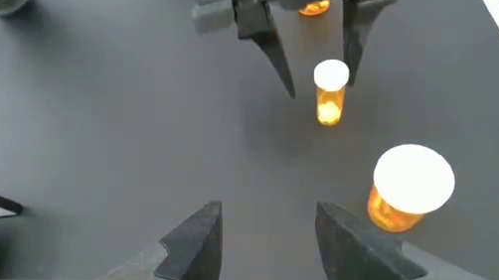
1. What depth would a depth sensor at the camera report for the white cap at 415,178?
20.3cm.
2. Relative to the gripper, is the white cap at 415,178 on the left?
Nope.
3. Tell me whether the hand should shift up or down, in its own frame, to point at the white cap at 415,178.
Down.
